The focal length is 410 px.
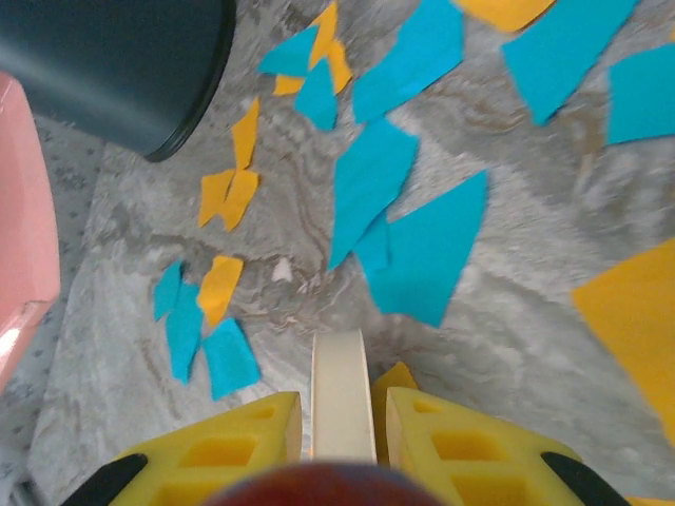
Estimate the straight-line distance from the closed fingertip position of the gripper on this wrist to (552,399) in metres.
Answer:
0.11

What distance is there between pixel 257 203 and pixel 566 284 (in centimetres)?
23.6

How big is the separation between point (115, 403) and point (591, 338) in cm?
45.6

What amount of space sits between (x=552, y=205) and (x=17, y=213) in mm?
217

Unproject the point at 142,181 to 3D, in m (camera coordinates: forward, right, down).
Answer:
(0.527, -0.252, -0.092)

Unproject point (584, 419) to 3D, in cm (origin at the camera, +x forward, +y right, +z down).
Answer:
(15.1, 9.1, 6.1)

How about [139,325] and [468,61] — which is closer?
[468,61]

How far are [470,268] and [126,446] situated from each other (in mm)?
384

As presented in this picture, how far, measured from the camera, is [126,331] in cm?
45.9

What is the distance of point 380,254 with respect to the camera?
0.23 metres

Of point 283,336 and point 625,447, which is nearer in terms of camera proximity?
point 625,447

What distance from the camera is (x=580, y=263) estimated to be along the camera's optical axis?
16.3 cm

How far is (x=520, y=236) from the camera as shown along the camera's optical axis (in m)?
0.18

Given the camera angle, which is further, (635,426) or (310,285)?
(310,285)

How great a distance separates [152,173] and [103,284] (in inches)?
6.51

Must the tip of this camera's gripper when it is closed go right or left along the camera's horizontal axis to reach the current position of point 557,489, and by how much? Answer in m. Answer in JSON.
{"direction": "right", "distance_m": 0.027}

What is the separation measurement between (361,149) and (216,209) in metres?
0.17

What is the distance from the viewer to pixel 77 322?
1.926 ft

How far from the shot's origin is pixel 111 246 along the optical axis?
558 mm

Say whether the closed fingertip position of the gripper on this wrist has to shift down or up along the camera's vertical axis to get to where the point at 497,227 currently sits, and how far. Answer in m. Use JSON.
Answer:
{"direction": "up", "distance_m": 0.048}

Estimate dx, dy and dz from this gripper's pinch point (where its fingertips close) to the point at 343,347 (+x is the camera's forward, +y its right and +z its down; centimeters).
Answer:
(0.5, 0.0, -1.3)

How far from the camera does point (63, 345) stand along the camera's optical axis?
61.0cm

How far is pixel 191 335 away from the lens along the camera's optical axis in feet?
1.17

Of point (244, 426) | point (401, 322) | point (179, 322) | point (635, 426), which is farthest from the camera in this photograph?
point (179, 322)

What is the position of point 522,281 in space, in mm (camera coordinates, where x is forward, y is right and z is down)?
(178, 79, 12)

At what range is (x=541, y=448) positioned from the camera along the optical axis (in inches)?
2.44

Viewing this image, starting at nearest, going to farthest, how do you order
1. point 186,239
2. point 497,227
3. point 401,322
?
1. point 497,227
2. point 401,322
3. point 186,239
